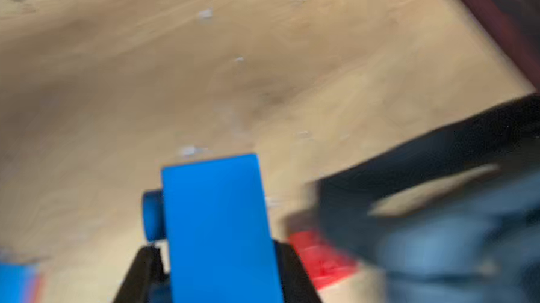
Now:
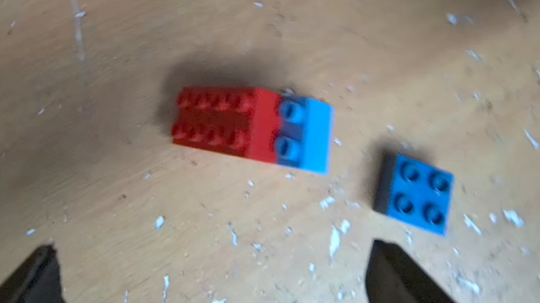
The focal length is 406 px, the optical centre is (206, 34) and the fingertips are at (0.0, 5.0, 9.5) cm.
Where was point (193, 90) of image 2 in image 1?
out of view
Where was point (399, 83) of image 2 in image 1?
[136, 224]
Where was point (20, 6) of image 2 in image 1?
out of view
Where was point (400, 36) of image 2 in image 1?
[138, 171]
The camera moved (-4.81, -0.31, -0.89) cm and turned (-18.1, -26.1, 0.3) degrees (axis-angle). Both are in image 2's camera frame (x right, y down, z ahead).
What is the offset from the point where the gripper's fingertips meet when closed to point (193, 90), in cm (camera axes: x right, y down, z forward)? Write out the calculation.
Match in image 1: out of view, so can't triangulate
Estimated depth ≈ 23.0 cm
Right of the camera ≈ -0.8 cm
Down from the camera ≈ 3.0 cm
Offset = (right, down, depth) - fingertips = (-0.8, 3.0, 23.0) - (0.0, 5.0, 9.5) = (-0.8, -2.0, 13.5) cm
Is that point where the fingertips would close? no
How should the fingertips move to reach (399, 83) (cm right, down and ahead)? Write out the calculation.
Match in image 1: (136, 224)
Lens distortion: small
With the camera's turn undone = (136, 224) rotated by (18.1, 26.1, -0.3) degrees = (325, 85)
Disparity in x = 325 - 399 = -74 px
Pixels from centre = 325 - 206 = 119 px
Depth = (focal length · move right - pixels from centre · move ahead) / disparity = (406 · (-4.81) - 119 · (-0.89)) / (-74) = (-1952.86 - (-105.91)) / (-74) = -1846.95 / (-74) = 25.0 cm
Right of the camera ≈ 11.8 cm
Down from the camera ≈ 2.8 cm
Offset = (right, down, depth) - fingertips = (11.8, 2.8, 25.0) - (0.0, 5.0, 9.5) = (11.8, -2.2, 15.5) cm
Is that point where the fingertips would close? no
